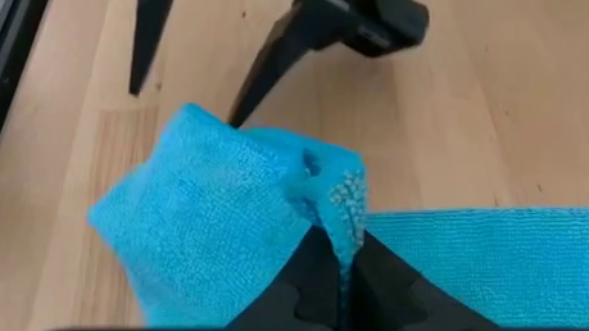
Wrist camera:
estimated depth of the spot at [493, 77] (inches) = 9.5
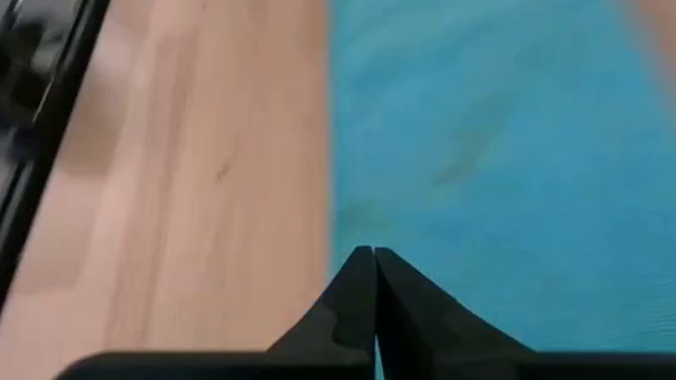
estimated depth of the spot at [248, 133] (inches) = 9.1
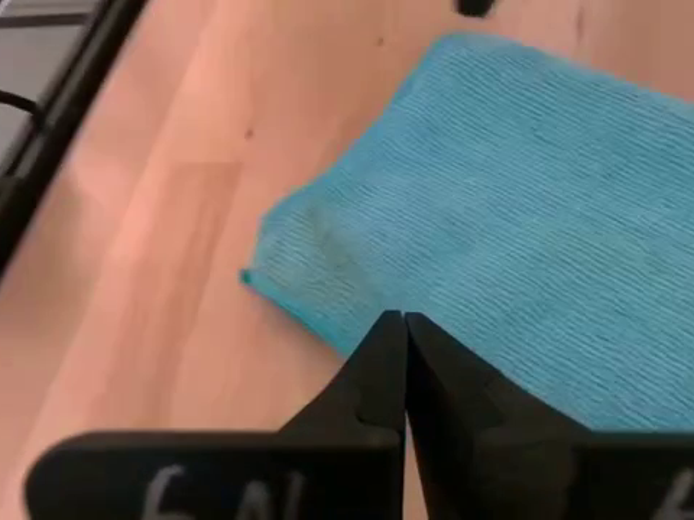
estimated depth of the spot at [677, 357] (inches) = 5.4
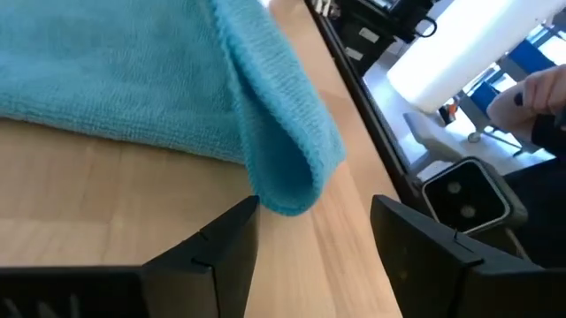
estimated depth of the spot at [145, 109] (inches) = 5.1
